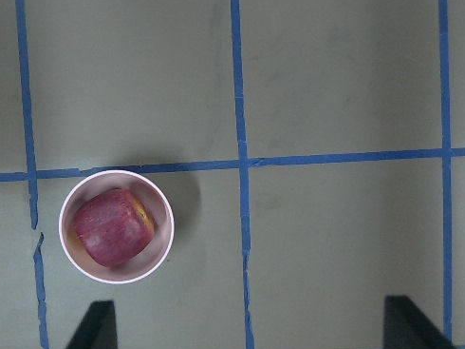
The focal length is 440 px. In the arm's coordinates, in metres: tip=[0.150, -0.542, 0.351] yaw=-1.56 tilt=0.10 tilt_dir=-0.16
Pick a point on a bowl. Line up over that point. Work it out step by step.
Bowl: at (139, 266)
Going straight down, the gripper lands at: (223, 198)
Error right in the picture ≈ -0.093 m
Error up in the picture ≈ -0.067 m
Picture right, in the arm's axes = (cos(yaw), sin(yaw)) = (cos(-1.56), sin(-1.56)) = (0.011, -1.000)
Picture up, in the arm's axes = (-sin(yaw), cos(yaw)) = (1.000, 0.011)
Move = error right * picture right + error up * picture up = -0.093 * (0.011, -1.000) + (-0.067) * (1.000, 0.011) = (-0.068, 0.092) m
Target = tip + move = (0.150, -0.542) + (-0.068, 0.092) = (0.082, -0.450) m
Distance to move = sqrt((-0.068)^2 + 0.092^2) = 0.114 m
Lined up before moving (within 0.02 m)? 0.114 >= 0.02, so no
